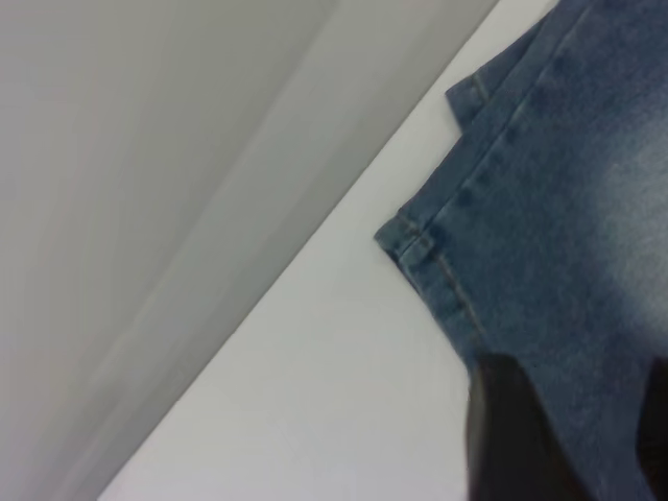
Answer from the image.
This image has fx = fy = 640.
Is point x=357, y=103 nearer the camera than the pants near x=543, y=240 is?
no

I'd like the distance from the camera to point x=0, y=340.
Roughly 37.9 centimeters from the viewpoint.

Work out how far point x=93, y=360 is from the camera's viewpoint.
Approximately 43.8 centimeters.

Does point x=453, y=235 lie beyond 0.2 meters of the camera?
yes

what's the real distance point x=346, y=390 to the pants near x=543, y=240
Approximately 12.9 centimeters.

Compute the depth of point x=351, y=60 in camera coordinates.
It's about 35.8 centimeters away.

